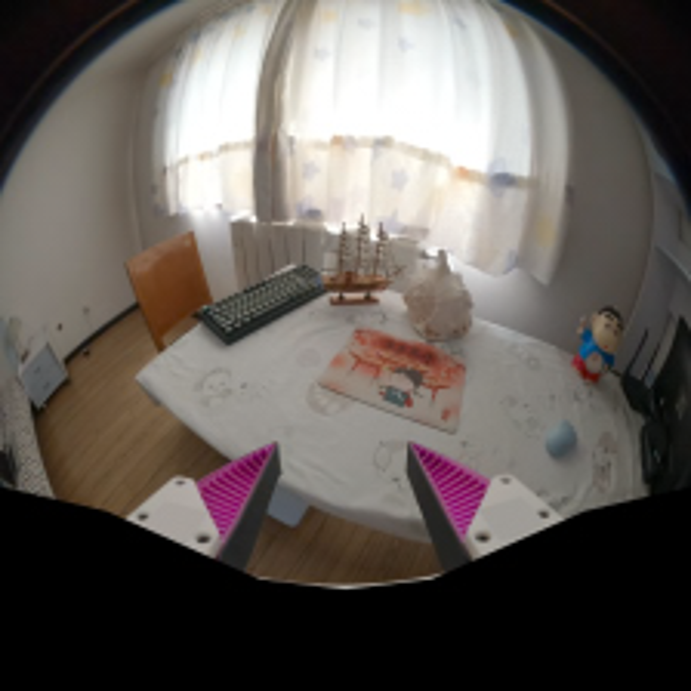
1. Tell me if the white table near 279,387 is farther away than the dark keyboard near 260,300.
No.
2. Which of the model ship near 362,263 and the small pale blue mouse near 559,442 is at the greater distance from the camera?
The model ship is the more distant one.
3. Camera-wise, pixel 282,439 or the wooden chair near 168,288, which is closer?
Pixel 282,439, I think.
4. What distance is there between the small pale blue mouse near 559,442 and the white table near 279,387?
54 centimeters or so.
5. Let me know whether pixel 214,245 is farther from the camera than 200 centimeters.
No.
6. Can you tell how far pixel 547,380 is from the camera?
Roughly 52 centimeters from the viewpoint.
